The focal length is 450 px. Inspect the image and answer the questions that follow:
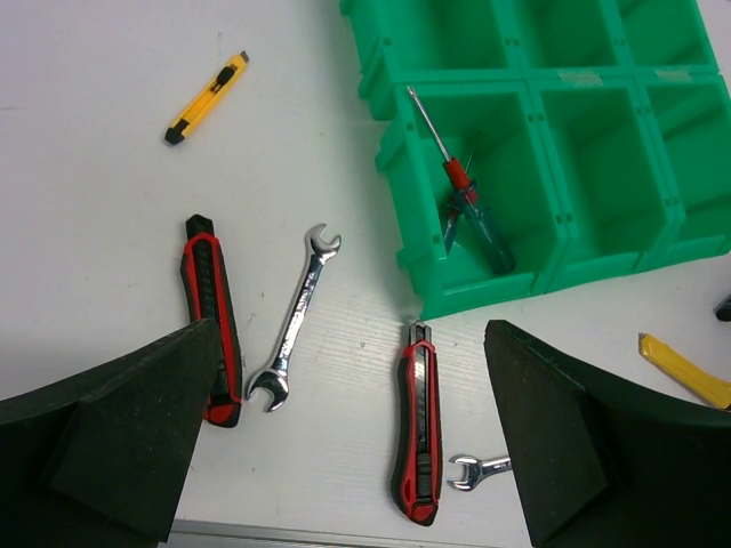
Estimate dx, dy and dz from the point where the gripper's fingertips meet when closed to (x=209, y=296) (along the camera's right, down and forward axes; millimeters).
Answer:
(-111, -5, 179)

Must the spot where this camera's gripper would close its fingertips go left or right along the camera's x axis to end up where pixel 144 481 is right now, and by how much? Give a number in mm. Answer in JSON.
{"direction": "left", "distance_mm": 45}

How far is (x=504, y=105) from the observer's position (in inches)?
14.98

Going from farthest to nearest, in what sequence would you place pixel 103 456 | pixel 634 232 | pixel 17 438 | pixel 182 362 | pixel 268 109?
pixel 634 232 > pixel 268 109 > pixel 182 362 > pixel 103 456 > pixel 17 438

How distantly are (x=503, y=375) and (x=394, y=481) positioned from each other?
0.840ft

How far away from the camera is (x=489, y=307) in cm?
41.2

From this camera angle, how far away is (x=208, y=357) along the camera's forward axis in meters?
0.141

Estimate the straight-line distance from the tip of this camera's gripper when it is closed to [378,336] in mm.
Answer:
229

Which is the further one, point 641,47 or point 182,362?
point 641,47

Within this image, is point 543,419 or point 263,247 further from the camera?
point 263,247

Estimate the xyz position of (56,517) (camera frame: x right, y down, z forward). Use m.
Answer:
(-0.052, 0.040, 0.074)

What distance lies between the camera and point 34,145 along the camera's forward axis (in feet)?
1.078

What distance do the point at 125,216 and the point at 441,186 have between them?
0.267 m

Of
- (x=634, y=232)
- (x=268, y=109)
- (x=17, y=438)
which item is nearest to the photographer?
(x=17, y=438)

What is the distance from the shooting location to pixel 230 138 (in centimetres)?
37.0

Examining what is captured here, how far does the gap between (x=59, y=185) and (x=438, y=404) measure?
335 mm

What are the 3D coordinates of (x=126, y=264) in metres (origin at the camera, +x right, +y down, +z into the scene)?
(-0.181, -0.012, 0.332)

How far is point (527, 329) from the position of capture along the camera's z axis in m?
0.418

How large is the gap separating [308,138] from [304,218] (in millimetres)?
73

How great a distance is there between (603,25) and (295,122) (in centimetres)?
30.3

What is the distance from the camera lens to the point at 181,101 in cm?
36.4

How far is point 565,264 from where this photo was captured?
37.6 cm

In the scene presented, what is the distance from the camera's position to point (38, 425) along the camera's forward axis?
0.226ft

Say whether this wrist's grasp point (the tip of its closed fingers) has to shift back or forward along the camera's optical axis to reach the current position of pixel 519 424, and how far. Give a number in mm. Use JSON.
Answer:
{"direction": "back", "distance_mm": 32}

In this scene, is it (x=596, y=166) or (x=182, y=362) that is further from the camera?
(x=596, y=166)

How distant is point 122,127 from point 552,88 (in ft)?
1.160

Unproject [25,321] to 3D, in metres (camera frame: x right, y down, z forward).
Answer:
(-0.239, 0.029, 0.308)
